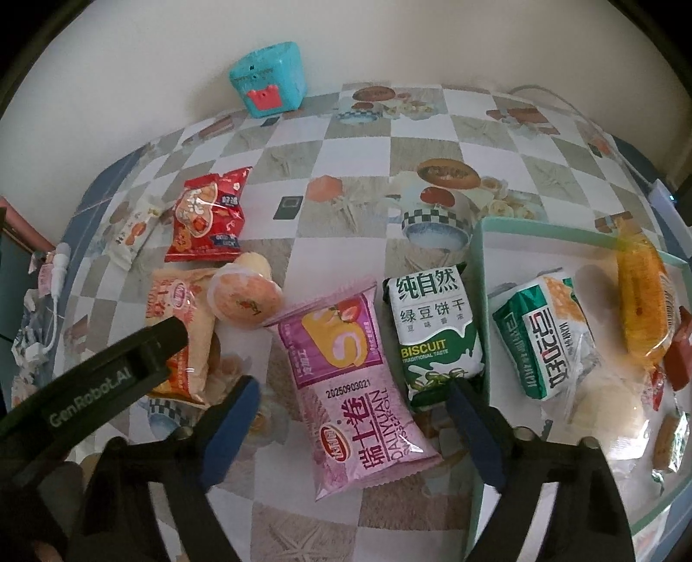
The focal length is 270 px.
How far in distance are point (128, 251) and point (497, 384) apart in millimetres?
338

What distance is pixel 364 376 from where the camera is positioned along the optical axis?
0.363 ft

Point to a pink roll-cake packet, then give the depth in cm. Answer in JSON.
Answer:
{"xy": [355, 381], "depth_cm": 10.9}

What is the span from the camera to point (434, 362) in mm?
118

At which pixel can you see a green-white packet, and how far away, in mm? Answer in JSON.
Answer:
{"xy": [536, 333], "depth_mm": 110}

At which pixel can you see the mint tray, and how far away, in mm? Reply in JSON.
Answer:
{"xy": [480, 268], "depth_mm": 129}

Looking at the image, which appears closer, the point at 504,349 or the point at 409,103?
the point at 504,349

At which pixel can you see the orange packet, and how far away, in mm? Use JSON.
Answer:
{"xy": [198, 331], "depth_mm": 143}

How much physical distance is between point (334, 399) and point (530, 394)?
102 mm

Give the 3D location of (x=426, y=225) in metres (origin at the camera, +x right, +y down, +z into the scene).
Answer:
(0.053, -0.055, 0.174)

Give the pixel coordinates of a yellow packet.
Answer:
[645,298]

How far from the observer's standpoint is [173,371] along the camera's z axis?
0.128 m

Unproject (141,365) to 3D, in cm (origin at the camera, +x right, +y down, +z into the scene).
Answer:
(-7.8, 2.3, 7.5)

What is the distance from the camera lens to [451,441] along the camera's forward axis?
0.125m

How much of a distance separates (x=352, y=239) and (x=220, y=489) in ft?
0.634

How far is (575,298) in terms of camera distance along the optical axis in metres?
0.116

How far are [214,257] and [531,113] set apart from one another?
39.5 centimetres

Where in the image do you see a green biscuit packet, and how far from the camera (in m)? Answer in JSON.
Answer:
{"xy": [437, 329], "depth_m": 0.123}

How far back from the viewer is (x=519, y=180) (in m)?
0.180

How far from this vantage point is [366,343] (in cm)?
11.8

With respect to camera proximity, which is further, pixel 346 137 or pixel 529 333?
pixel 346 137

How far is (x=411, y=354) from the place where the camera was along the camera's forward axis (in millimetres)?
121

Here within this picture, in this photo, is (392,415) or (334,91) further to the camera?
(334,91)
